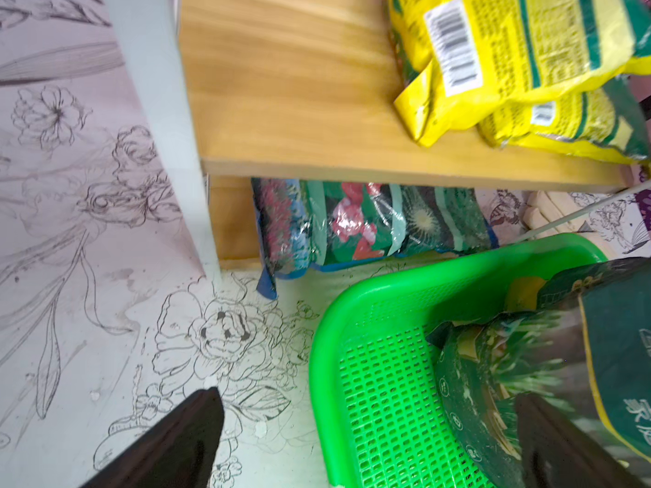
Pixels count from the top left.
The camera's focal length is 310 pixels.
camera image wise should i go up or down to be aiming at the yellow bag at column 507, row 31
Answer in a sentence. -> That's a move up.
For alignment with the yellow bag at column 507, row 31, is a rightward move of the end effector required? -> yes
By how much should the gripper move forward to bring its tips level with the yellow bag at column 507, row 31? Tell me briefly. -> Around 4.2 inches forward.
